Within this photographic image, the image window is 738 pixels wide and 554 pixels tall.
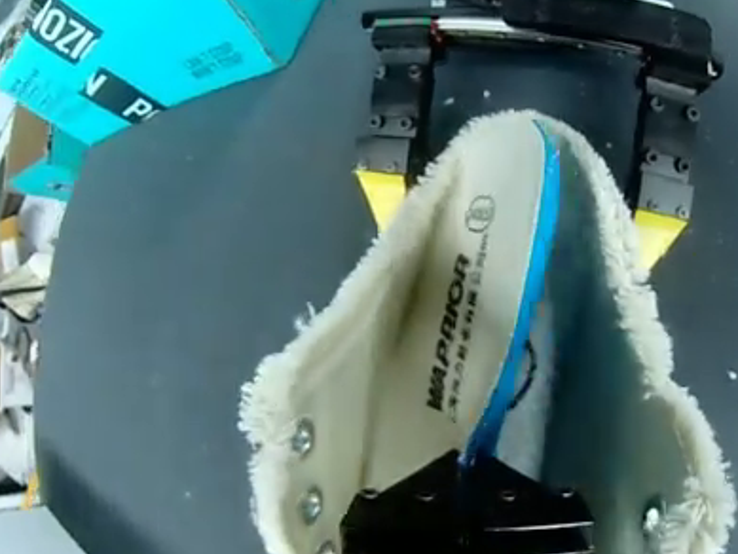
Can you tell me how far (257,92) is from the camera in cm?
24.8

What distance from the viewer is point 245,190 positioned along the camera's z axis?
225 mm

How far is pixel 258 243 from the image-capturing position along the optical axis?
0.691 ft

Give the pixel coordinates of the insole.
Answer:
(463, 304)

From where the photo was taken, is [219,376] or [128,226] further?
[128,226]

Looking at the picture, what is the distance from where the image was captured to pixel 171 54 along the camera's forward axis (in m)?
0.223

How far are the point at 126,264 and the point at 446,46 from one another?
10.02 inches

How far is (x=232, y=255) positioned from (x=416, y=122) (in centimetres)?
12.9

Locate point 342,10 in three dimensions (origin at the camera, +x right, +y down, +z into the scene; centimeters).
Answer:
(-3.1, -19.1, 24.4)

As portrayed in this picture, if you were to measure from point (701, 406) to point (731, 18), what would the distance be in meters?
0.257

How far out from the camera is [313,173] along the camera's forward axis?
0.208 metres

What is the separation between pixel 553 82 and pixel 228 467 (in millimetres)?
260

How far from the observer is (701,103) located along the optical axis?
0.140 metres

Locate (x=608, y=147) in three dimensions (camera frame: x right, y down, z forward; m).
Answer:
(0.105, -0.063, 0.153)

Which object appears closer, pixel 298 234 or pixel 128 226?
pixel 298 234

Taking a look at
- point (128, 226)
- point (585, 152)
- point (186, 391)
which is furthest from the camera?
point (128, 226)

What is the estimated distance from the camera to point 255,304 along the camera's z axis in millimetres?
202

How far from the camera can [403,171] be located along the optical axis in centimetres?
14.0
